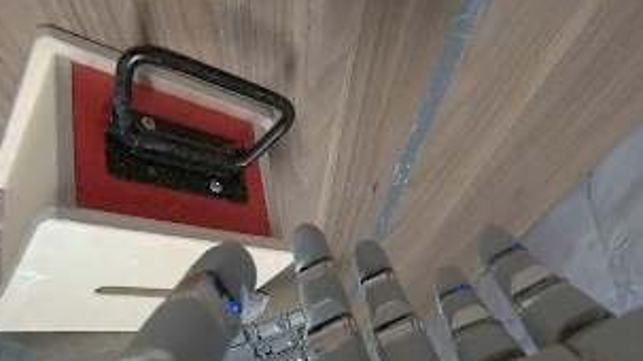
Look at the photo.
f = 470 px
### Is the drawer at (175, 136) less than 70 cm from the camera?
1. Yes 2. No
1

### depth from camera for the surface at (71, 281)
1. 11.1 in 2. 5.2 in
1

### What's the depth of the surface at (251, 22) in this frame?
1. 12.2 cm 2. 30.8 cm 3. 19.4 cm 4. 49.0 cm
2

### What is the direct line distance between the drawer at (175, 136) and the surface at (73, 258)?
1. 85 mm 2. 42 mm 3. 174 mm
1

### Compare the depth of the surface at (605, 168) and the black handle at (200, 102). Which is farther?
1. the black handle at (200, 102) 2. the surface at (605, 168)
2

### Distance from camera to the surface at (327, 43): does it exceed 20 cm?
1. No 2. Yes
2

